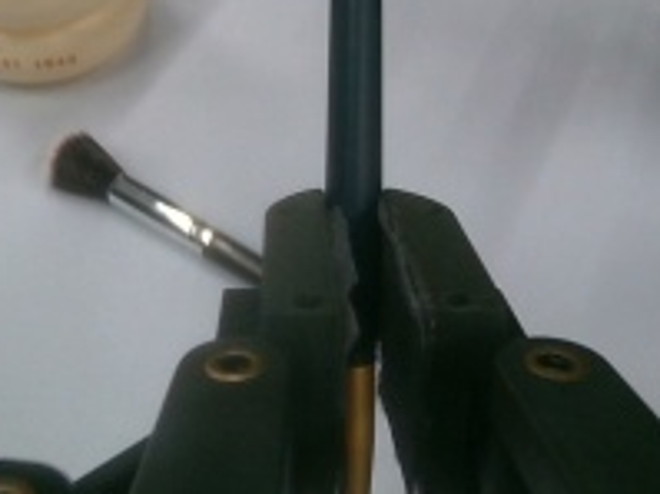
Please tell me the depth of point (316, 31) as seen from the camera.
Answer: 360 millimeters, roughly.
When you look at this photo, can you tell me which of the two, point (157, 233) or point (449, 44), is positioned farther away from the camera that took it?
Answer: Point (449, 44), I'd say.
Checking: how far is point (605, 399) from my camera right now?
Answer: Depth: 66 millimeters.
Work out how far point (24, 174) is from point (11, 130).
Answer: Roughly 25 millimeters.
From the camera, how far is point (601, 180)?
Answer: Maybe 337 millimeters.
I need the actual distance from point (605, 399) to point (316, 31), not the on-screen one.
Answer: Approximately 320 millimeters.
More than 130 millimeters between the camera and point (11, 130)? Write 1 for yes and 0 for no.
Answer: 1
